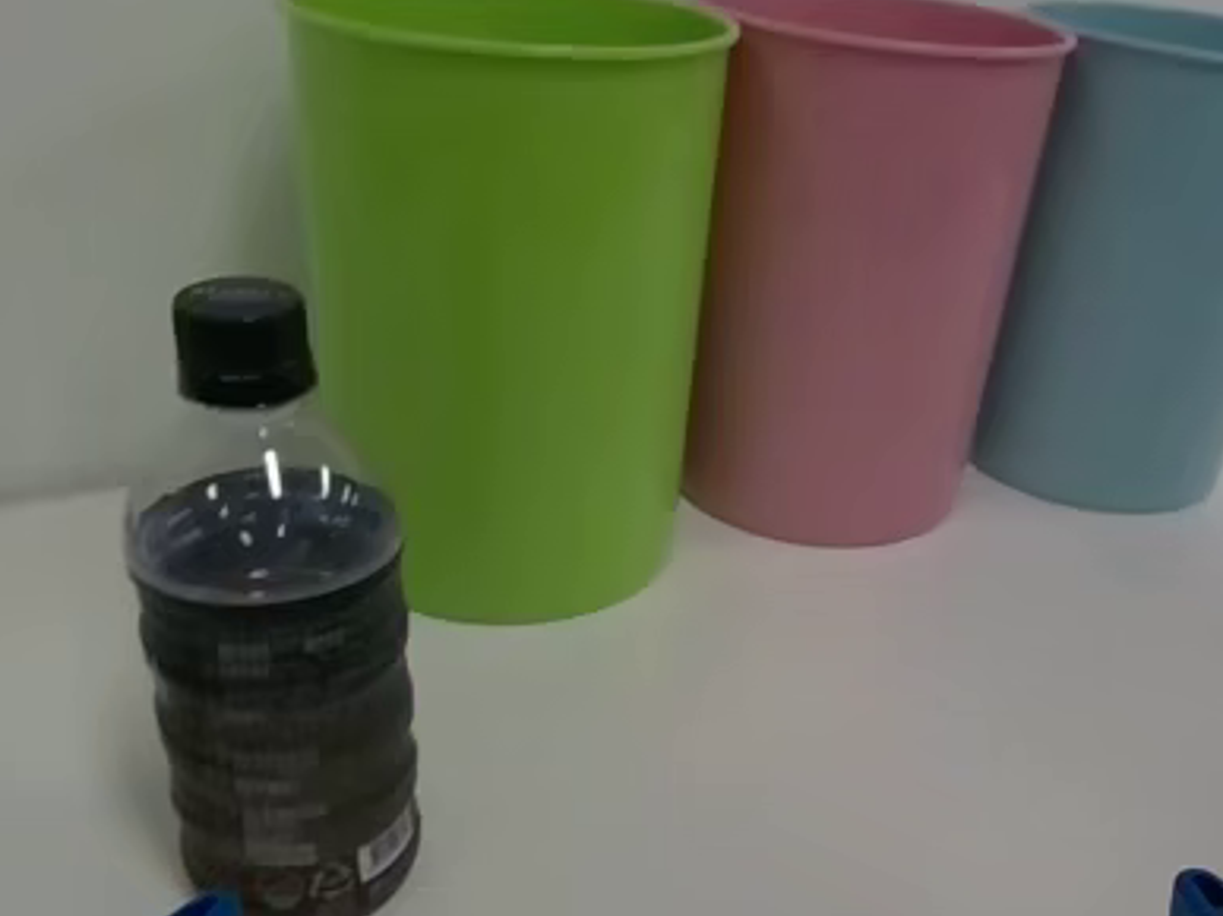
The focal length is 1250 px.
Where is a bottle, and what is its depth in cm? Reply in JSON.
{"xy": [273, 620], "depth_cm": 30.0}
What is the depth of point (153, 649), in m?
0.312
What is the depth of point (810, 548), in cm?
59.0
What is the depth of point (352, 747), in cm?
33.0
